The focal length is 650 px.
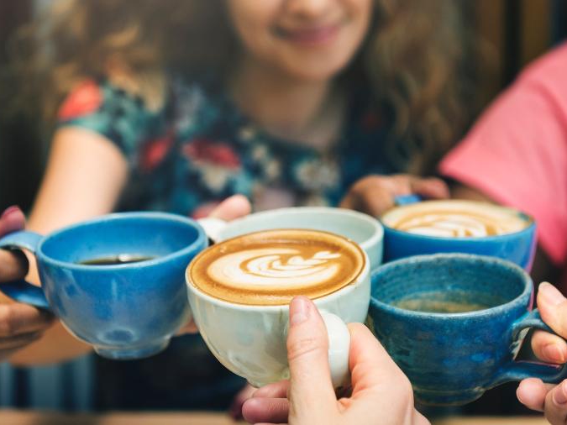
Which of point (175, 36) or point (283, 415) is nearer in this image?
point (283, 415)

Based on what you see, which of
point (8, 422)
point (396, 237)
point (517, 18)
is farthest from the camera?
point (517, 18)

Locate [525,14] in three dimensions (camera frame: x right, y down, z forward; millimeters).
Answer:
(309, -252, 816)

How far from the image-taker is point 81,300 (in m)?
0.40

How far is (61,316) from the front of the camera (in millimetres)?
427

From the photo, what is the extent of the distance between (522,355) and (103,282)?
0.26 meters

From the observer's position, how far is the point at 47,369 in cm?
89

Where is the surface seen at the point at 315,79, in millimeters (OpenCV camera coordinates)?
(42, -174, 842)

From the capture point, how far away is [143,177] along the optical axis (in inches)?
32.2

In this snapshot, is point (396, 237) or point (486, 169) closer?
point (396, 237)

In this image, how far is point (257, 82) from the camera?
853mm

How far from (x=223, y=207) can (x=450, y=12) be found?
0.51 meters

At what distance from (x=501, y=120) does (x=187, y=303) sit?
489 millimetres

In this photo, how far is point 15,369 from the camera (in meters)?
0.88

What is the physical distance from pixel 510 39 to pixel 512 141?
18 cm

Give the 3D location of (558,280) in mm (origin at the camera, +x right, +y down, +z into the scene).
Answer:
(273, 67, 635)

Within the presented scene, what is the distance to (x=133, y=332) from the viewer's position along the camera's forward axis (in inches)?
16.6

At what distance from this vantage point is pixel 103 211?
2.38ft

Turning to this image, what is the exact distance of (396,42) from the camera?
876 millimetres

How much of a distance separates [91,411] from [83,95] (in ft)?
1.40

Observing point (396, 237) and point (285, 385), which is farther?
point (396, 237)

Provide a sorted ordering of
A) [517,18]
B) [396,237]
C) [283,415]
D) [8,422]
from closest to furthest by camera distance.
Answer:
[283,415] → [396,237] → [8,422] → [517,18]

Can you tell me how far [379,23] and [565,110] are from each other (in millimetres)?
279
